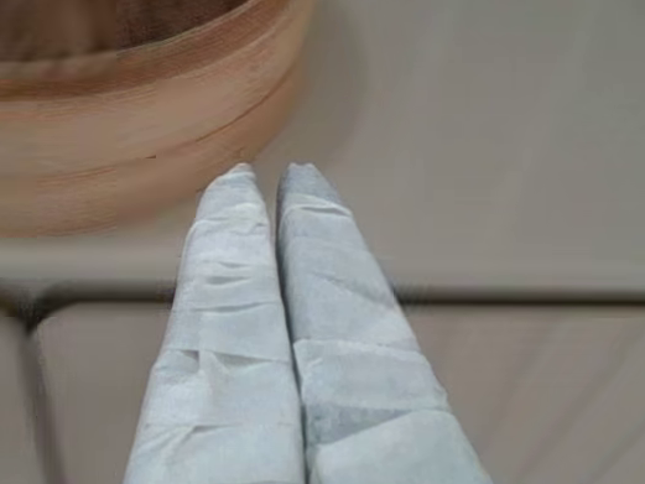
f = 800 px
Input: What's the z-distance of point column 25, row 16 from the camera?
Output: roughly 35.1 cm
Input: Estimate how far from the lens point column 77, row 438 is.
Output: roughly 39.3 cm
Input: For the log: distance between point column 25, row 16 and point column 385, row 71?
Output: roughly 18.1 cm
